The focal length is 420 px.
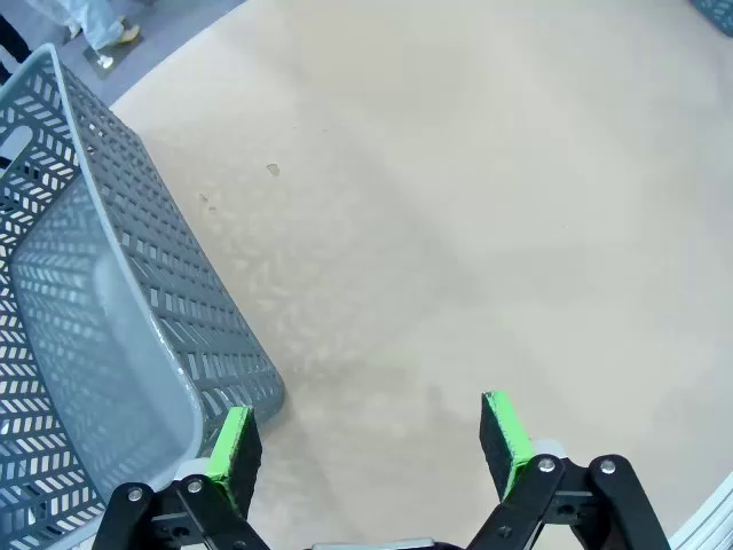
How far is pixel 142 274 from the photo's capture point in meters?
0.164

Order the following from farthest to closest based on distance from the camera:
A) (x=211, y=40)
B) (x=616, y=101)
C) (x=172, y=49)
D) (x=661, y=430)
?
(x=172, y=49)
(x=211, y=40)
(x=616, y=101)
(x=661, y=430)

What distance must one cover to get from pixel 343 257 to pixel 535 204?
0.441ft

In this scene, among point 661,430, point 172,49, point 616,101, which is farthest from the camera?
point 172,49

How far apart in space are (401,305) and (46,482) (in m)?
0.304

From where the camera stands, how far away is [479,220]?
10.38 inches

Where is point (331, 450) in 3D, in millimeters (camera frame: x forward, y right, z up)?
(250, -22, -113)

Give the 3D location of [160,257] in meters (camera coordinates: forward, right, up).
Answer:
(0.202, -0.109, 0.010)

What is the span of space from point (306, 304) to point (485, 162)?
155 mm

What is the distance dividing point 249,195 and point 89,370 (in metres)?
0.197

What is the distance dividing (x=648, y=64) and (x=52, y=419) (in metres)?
0.603

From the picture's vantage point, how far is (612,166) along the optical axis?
257 mm

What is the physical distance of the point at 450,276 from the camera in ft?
0.853

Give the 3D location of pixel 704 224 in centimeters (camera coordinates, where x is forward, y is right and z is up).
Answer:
(23.9, 26.0, 4.0)

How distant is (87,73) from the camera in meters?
1.547

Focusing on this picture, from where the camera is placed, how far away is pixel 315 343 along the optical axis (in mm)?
264

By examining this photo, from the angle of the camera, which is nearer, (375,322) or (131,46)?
(375,322)

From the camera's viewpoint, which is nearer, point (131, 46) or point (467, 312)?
point (467, 312)

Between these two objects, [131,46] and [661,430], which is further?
[131,46]

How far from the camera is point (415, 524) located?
0.769ft

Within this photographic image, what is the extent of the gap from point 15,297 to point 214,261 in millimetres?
241

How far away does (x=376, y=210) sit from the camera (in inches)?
10.80

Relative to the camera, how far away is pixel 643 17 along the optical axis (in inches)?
10.84
